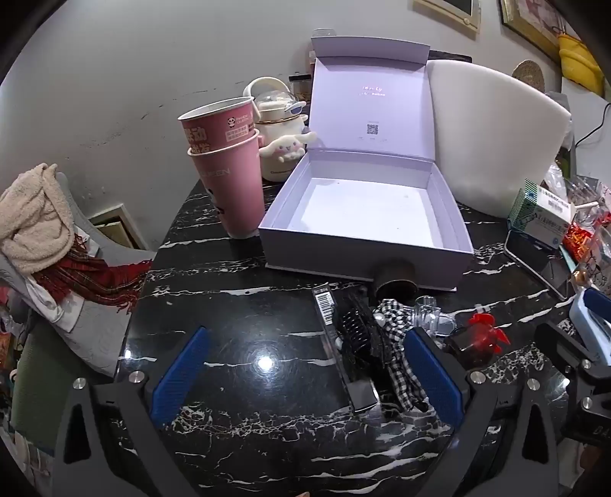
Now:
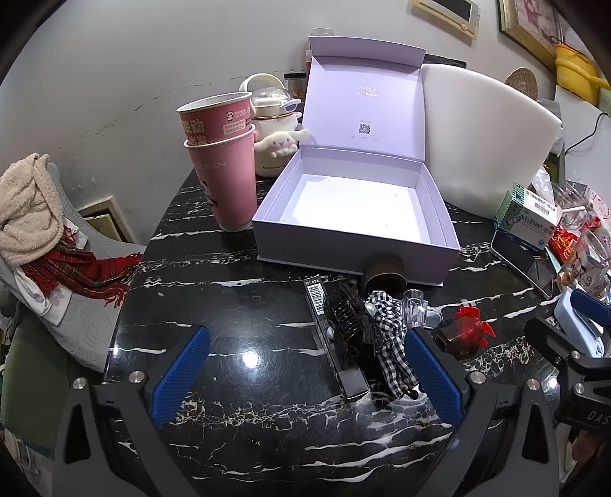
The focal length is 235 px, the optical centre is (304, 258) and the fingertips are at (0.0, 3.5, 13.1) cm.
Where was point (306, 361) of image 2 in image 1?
[314, 371]
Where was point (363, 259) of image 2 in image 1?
[373, 265]
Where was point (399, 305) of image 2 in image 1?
[410, 313]
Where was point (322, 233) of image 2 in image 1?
[330, 239]
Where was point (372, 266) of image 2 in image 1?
[383, 272]
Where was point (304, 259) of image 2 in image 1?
[313, 266]
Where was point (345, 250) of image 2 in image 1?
[354, 257]
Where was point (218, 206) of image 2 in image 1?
[225, 214]
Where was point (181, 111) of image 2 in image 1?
[182, 119]
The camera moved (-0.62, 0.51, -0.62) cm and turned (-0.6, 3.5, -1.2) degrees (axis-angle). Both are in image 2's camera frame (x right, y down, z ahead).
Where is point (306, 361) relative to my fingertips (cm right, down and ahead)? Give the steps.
In image 1: (314, 371)
Lens distortion: small
With the camera's turn undone = (314, 371) rotated by (0.6, -3.5, 1.2) degrees = (297, 368)
Shift in x = 297 - 306 = -9 px, too small to triangulate
Estimated depth ≈ 19.3 cm
Right of the camera ≈ 0.2 cm
Down from the camera ≈ 9.0 cm
Offset = (right, down, depth) - fingertips = (0.2, 9.0, 19.3) - (0.0, 3.5, 13.1) = (0.2, 5.5, 6.2) cm
Between the fingers? no
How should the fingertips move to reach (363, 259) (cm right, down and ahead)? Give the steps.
In image 1: (373, 265)
Lens distortion: small
With the camera's turn undone = (373, 265) rotated by (0.6, -3.5, 1.2) degrees = (358, 264)
Shift in x = 358 - 363 = -5 px, too small to triangulate
Estimated depth ≈ 24.0 cm
Right of the camera ≈ 6.2 cm
Down from the camera ≈ 0.0 cm
Offset = (right, down, depth) - fingertips = (6.2, 0.0, 24.0) - (0.0, 3.5, 13.1) = (6.2, -3.5, 10.9) cm
Between the fingers? no
